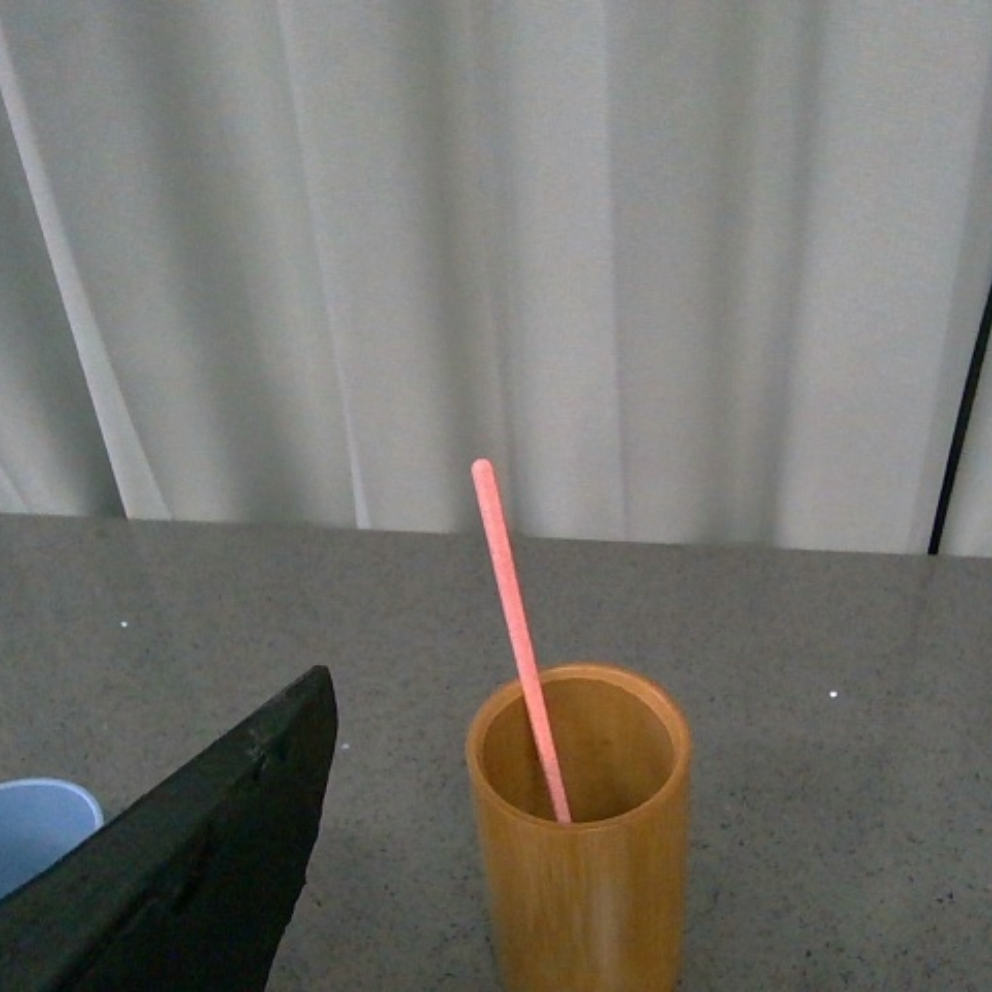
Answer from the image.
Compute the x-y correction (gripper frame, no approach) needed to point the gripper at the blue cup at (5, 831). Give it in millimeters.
The sideways and vertical offset from the gripper's axis to the blue cup at (5, 831) is 224 millimeters to the left and 183 millimeters down.
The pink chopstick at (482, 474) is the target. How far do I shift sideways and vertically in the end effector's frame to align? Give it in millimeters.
It's 49 millimeters to the left and 72 millimeters down.
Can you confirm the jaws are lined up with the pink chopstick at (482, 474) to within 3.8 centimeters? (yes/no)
no
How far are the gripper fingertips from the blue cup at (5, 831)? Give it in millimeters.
314 millimeters away.
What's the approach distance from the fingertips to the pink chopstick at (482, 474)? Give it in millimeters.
Still 192 millimeters.
